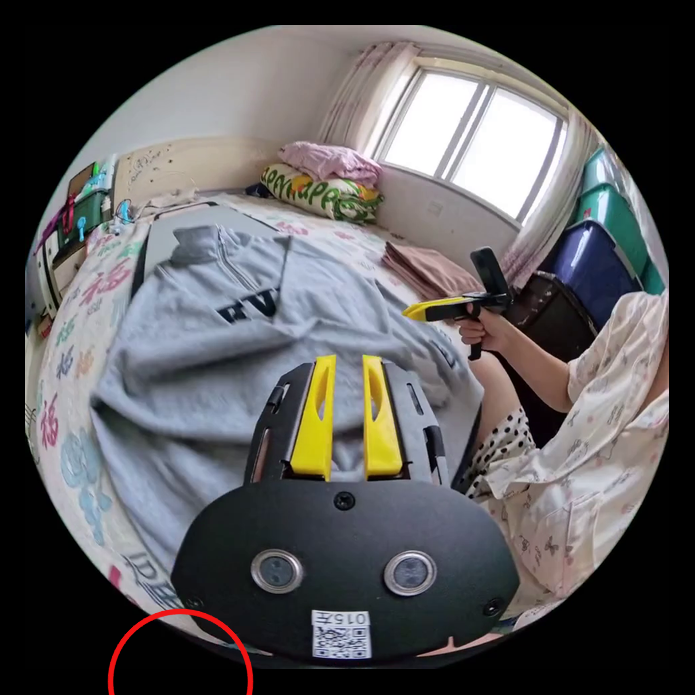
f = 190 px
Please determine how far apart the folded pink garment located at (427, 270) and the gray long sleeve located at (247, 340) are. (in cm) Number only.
61.1
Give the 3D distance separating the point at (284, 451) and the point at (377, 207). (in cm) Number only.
169.2
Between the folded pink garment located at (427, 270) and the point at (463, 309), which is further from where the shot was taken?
folded pink garment located at (427, 270)
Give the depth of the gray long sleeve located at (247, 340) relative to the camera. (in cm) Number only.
20.9
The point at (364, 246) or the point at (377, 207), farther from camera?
point at (377, 207)
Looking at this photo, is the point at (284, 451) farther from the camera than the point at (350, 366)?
no
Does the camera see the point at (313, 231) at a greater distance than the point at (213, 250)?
yes
